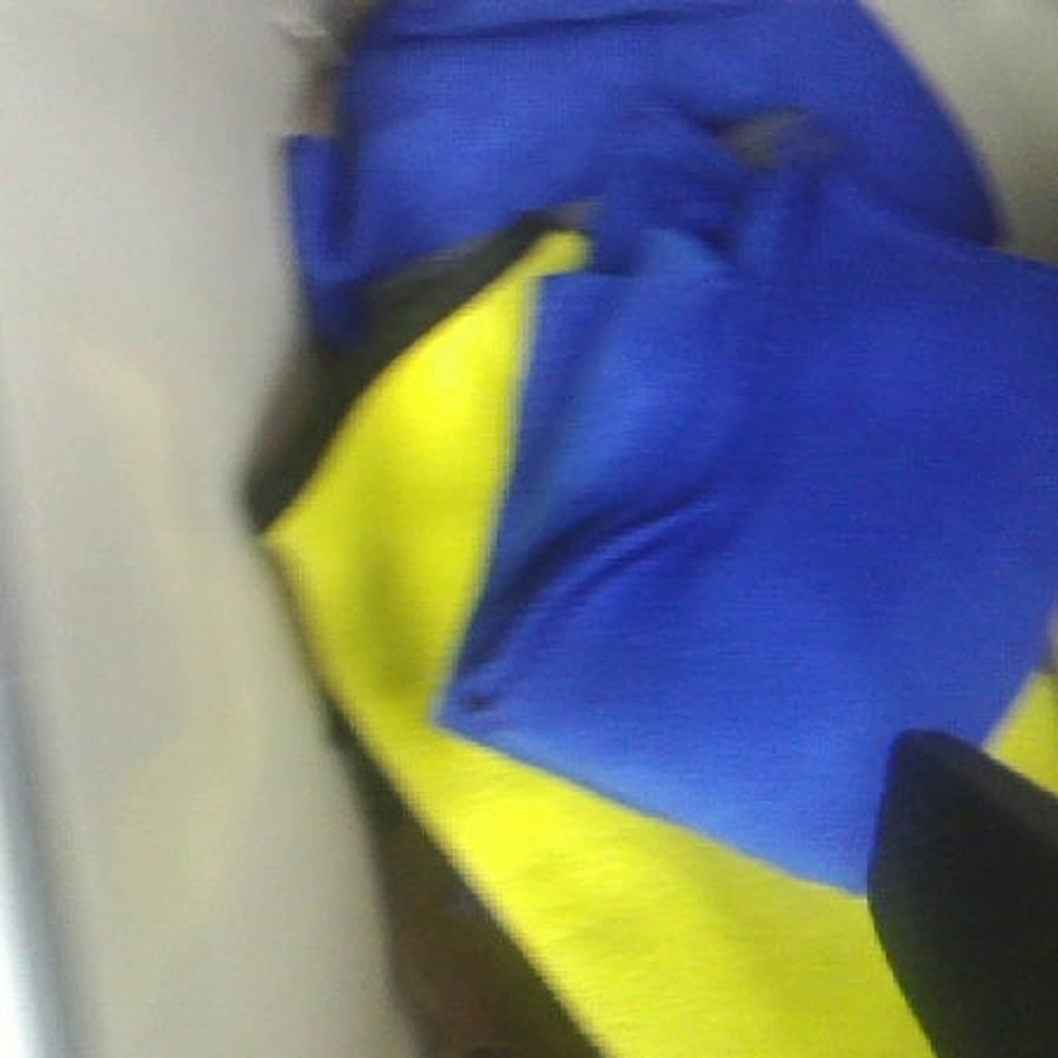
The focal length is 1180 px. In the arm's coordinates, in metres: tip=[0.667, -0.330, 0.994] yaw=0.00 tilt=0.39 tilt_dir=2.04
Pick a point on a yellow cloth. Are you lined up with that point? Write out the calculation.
Yellow cloth: at (731, 983)
Where the gripper would land: (507, 677)
Error right in the picture: about 0.044 m
Error up in the picture: about -0.061 m
Picture right, in the arm's axes = (cos(yaw), sin(yaw)) = (cos(0.00), sin(0.00)) = (1.000, 0.000)
Picture up, in the arm's axes = (-sin(yaw), cos(yaw)) = (0.000, 1.000)
Move = error right * picture right + error up * picture up = 0.044 * (1.000, 0.000) + (-0.061) * (0.000, 1.000) = (0.044, -0.061) m
Target = tip + move = (0.667, -0.330) + (0.044, -0.061) = (0.711, -0.391) m
Distance to move = sqrt(0.044^2 + (-0.061)^2) = 0.075 m
Lined up (within 0.02 m)? 0.075 >= 0.02, so no
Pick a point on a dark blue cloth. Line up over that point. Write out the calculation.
Dark blue cloth: at (486, 107)
Where the gripper would land: (507, 677)
Error right in the picture: about -0.011 m
Error up in the picture: about 0.133 m
Picture right, in the arm's axes = (cos(yaw), sin(yaw)) = (cos(0.00), sin(0.00)) = (1.000, 0.000)
Picture up, in the arm's axes = (-sin(yaw), cos(yaw)) = (0.000, 1.000)
Move = error right * picture right + error up * picture up = -0.011 * (1.000, 0.000) + 0.133 * (0.000, 1.000) = (-0.011, 0.133) m
Target = tip + move = (0.667, -0.330) + (-0.011, 0.133) = (0.656, -0.197) m
Distance to move = sqrt((-0.011)^2 + 0.133^2) = 0.133 m
Lined up already (within 0.02 m)? 0.133 >= 0.02, so no
